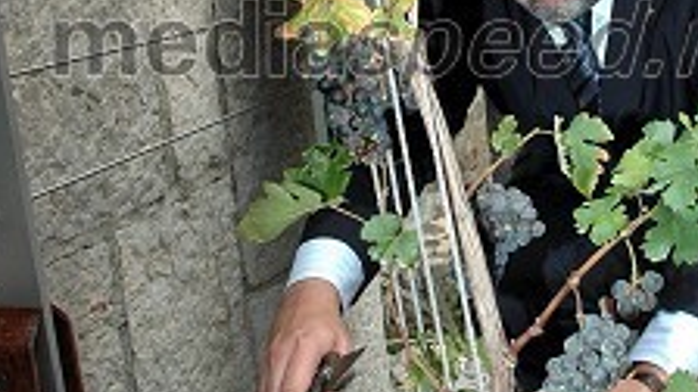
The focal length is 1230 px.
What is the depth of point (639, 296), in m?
1.07
